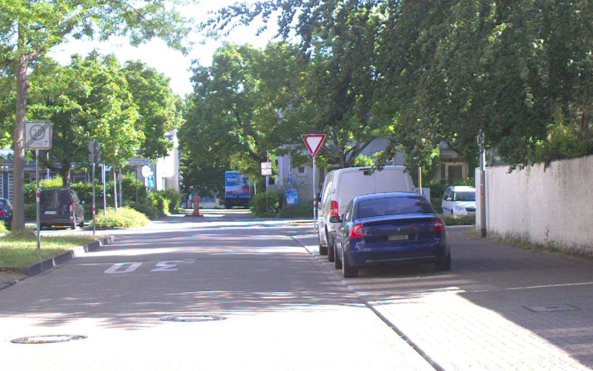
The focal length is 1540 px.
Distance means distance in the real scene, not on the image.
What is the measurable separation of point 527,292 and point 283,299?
3.36 metres

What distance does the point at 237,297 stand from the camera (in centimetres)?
2158

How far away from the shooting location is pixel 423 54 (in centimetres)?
2407

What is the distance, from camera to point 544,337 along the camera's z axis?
1532cm

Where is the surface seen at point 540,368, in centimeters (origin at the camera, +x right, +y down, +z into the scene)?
(206, 153, 1298)

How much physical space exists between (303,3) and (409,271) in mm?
5780

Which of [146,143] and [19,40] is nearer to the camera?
[19,40]

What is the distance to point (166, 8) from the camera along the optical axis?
44.1 meters

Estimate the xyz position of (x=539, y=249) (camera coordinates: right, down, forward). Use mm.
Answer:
(4997, 1305, 31645)

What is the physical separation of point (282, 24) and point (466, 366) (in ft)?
36.6

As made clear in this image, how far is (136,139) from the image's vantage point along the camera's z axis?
6761 centimetres

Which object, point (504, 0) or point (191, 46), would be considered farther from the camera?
point (191, 46)

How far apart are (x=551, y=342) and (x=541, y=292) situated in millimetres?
6389

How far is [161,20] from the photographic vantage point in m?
44.6

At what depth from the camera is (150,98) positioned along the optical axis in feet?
250

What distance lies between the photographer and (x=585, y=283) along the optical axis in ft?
73.0

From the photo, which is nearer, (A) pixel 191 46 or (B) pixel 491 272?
(B) pixel 491 272

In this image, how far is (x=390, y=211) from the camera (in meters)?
26.1

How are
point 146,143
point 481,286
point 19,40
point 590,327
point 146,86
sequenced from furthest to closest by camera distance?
point 146,86 > point 146,143 > point 19,40 > point 481,286 > point 590,327

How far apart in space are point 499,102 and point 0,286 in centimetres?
937

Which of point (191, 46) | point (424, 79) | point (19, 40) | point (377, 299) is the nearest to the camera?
point (377, 299)

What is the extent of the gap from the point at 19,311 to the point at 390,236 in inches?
293

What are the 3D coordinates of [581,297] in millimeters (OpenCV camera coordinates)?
(3674, 1430, 19845)
